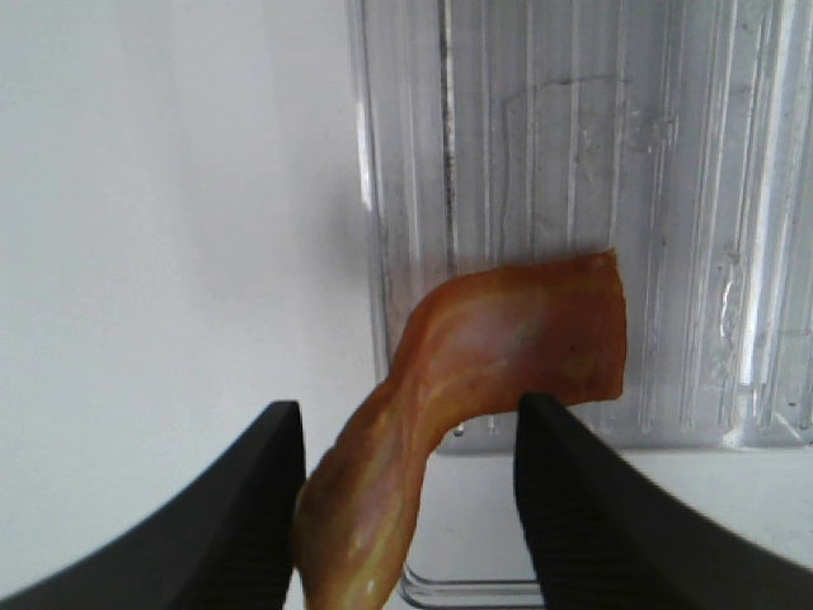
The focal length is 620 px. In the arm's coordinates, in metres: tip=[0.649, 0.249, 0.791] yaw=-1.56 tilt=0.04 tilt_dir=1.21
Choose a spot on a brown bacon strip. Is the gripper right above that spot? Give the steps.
Brown bacon strip: at (508, 345)
Going straight down, the gripper lands at: (404, 424)
Error right in the image: about 0.029 m
Error up in the image: about -0.005 m (measured parallel to the ground, though from here the point appears above the landing spot)
Image right, in the arm's axes = (cos(yaw), sin(yaw)) = (cos(-1.56), sin(-1.56)) = (0.011, -1.000)
Image up, in the arm's axes = (-sin(yaw), cos(yaw)) = (1.000, 0.011)
Move = error right * image right + error up * image up = 0.029 * (0.011, -1.000) + (-0.005) * (1.000, 0.011) = (-0.005, -0.029) m
Target = tip + move = (0.649, 0.249) + (-0.005, -0.029) = (0.644, 0.220) m
Length of the move = sqrt((-0.005)^2 + (-0.029)^2) = 0.029 m
Lined up (within 0.02 m)? 0.029 >= 0.02, so no
